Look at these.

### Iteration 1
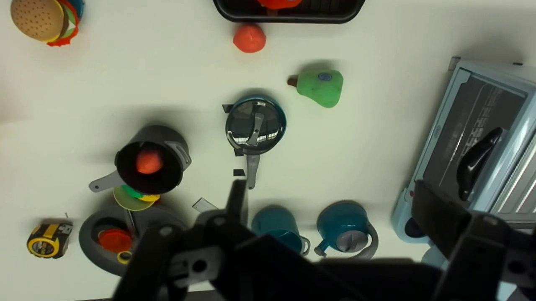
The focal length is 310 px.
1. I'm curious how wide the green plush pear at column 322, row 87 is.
approx. 5.4 centimeters
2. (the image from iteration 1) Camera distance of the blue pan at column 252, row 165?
approx. 63.3 centimeters

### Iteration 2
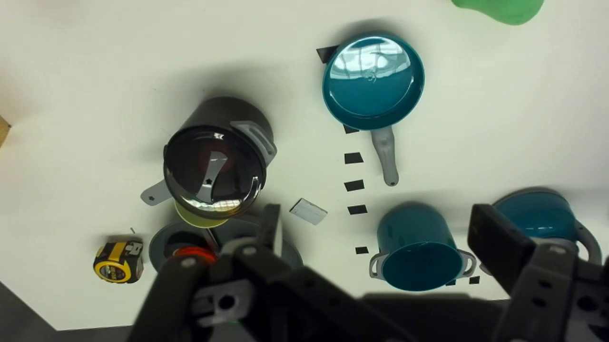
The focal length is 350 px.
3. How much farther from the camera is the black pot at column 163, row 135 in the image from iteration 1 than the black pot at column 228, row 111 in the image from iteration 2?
15.8 centimeters
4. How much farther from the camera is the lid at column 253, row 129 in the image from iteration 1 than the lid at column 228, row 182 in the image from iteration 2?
18.0 centimeters
